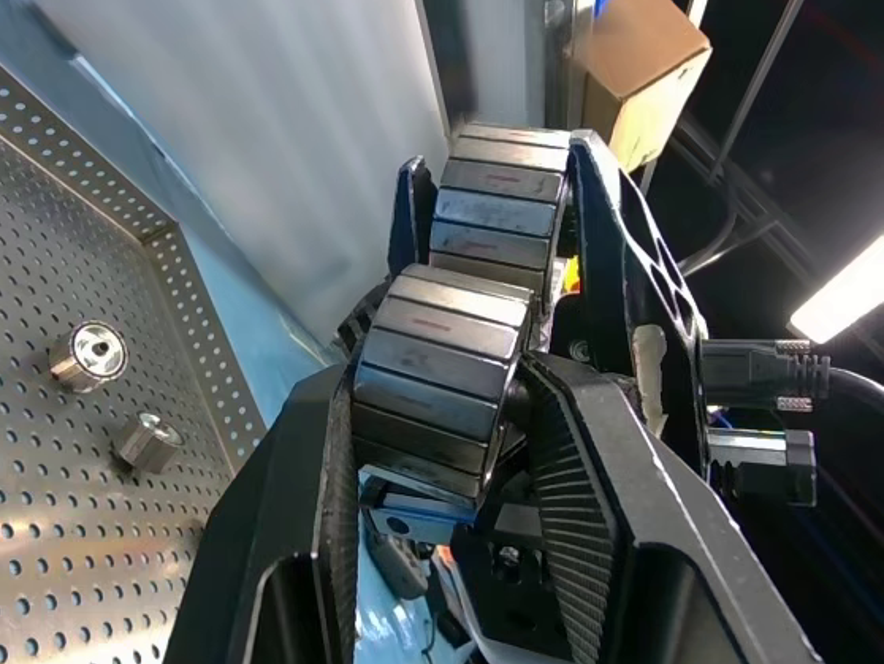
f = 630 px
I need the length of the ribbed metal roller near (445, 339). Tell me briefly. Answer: Looks like 34 mm.
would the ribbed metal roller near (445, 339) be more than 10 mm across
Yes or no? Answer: yes
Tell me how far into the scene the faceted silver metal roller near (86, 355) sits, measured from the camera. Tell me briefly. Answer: Maybe 357 mm.
